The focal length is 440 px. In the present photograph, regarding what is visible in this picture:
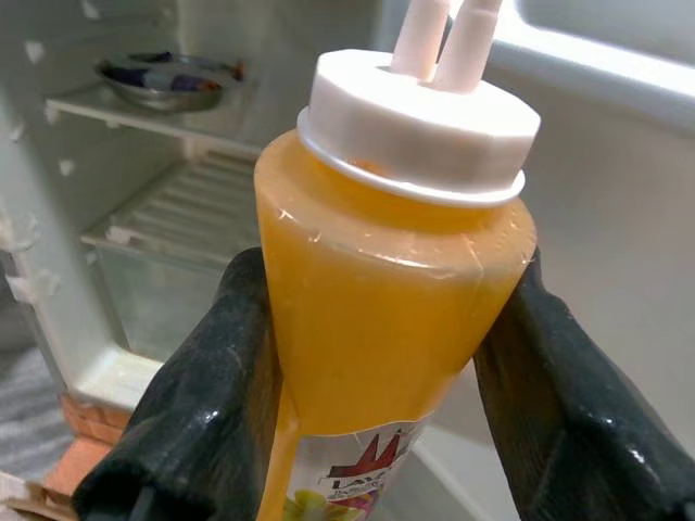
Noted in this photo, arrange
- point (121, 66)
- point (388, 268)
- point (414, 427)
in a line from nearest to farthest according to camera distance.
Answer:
point (388, 268)
point (414, 427)
point (121, 66)

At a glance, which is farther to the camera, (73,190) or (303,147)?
(73,190)

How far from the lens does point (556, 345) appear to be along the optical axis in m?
0.062

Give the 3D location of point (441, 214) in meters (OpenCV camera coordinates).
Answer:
(0.013, -0.006, 0.060)

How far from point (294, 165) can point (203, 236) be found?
52.6cm

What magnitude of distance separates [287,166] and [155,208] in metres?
0.588

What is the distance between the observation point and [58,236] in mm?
525

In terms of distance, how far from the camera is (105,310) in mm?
633

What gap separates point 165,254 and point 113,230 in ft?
0.249

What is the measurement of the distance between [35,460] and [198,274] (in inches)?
21.50

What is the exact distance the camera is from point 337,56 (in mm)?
66

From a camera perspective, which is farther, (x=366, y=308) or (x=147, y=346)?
(x=147, y=346)

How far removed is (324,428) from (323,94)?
0.205ft

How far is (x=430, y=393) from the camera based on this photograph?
83mm

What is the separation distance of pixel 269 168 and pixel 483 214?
0.032 m

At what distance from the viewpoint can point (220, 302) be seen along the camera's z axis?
67 mm

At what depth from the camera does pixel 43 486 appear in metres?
0.697

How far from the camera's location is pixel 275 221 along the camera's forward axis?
6.1 centimetres

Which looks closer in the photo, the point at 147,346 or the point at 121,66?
the point at 121,66

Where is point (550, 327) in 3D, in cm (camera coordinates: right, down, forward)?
(3.0, 1.1, 6.5)

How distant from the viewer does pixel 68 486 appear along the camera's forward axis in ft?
2.265

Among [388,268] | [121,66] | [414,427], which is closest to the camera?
[388,268]

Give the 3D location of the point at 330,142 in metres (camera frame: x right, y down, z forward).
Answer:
(-0.002, -0.015, 0.060)
